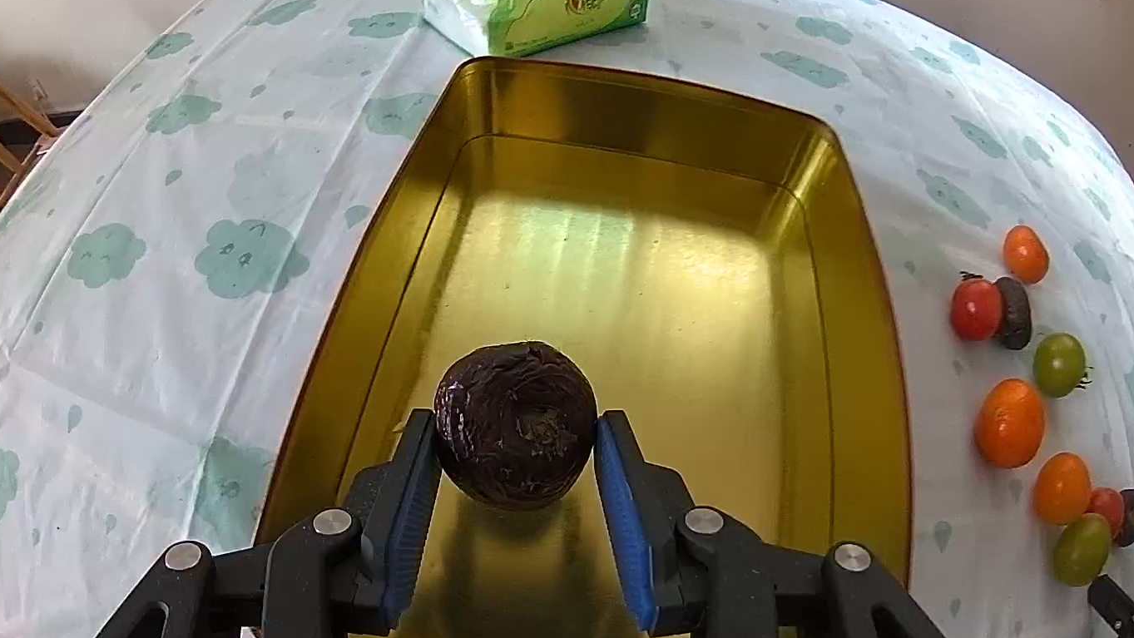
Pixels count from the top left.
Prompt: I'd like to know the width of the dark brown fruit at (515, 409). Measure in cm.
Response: 3.6 centimeters.

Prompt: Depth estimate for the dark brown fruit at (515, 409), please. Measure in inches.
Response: 4.3 inches.

